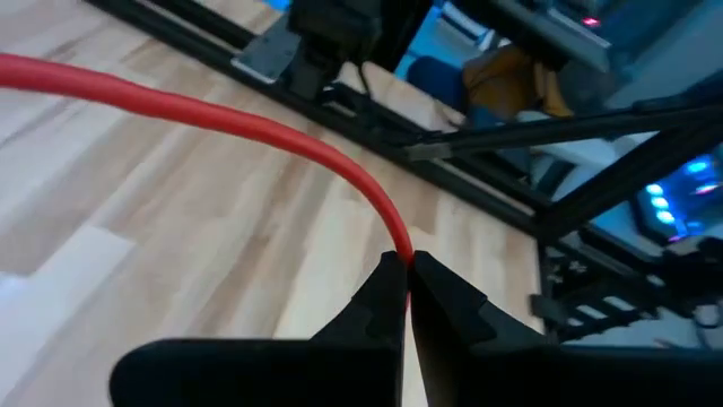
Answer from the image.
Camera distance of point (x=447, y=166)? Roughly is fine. Maybe 0.48 metres.
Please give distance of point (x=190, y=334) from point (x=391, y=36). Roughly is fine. Looks like 0.73 metres.
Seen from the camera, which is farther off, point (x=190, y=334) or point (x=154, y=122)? Point (x=154, y=122) is the farther one.
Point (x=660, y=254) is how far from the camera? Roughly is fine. It's about 0.57 metres away.
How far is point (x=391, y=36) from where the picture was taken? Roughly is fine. It's 0.80 metres away.
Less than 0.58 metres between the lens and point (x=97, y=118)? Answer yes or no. yes
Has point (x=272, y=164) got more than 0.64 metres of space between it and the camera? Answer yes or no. no
